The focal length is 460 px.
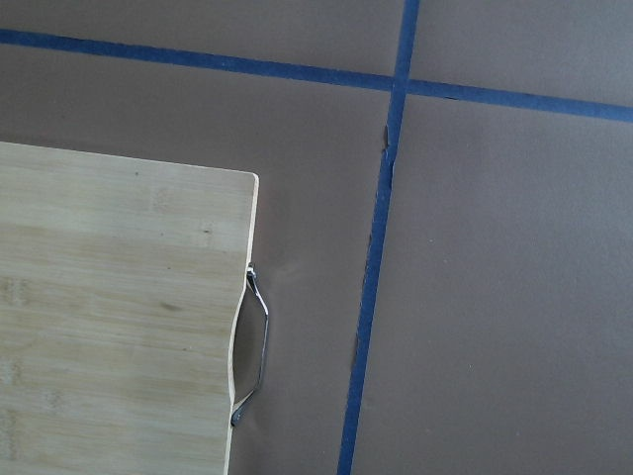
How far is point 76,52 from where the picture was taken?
31.9 centimetres

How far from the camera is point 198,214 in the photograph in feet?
1.029

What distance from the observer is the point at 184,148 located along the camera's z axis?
323 millimetres

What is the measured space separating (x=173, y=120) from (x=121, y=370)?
17.9cm

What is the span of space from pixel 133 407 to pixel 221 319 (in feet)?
0.288

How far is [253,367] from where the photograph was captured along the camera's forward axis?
334 mm

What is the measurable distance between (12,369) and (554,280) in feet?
1.273

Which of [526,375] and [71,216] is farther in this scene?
[526,375]

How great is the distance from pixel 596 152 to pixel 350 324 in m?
0.212

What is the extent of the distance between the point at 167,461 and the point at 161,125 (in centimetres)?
23.8

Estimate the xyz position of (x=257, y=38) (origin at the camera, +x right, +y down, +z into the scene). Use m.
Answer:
(-0.042, -0.137, 0.317)

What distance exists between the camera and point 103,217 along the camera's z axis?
1.029 ft

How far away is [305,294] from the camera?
330 millimetres

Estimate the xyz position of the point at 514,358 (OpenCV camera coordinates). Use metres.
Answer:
(0.144, 0.090, 0.334)

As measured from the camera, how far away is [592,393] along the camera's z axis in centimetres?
33.5

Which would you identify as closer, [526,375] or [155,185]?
[155,185]

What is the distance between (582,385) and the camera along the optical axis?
0.335 metres

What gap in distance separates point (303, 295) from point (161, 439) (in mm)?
142

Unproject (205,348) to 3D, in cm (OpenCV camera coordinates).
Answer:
(-7.8, 7.9, 31.8)

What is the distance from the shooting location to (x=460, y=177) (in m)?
0.324
